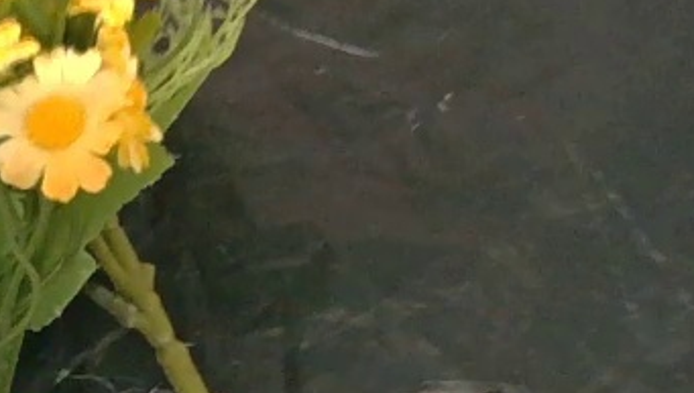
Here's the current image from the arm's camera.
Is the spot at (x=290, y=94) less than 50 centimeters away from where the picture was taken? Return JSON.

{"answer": true}

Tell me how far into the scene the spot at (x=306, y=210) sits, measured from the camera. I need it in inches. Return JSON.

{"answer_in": 8.8}

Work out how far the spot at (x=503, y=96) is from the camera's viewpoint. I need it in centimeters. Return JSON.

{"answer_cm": 24.0}

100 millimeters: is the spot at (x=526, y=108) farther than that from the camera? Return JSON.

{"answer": true}

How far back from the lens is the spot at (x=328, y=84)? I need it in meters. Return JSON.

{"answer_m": 0.233}

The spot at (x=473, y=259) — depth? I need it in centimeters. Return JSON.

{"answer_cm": 22.6}

